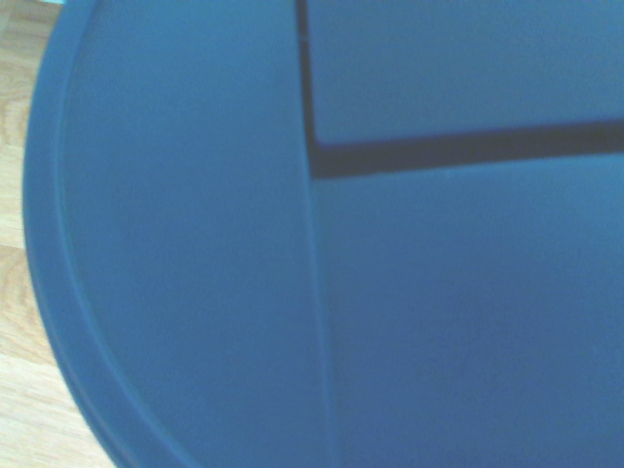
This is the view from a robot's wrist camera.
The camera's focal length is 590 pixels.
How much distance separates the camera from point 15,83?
Approximately 31.6 centimetres.
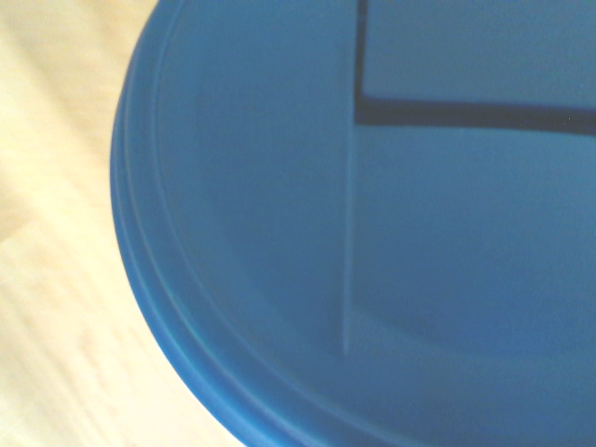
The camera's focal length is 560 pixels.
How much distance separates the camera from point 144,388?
Approximately 42.2 centimetres.
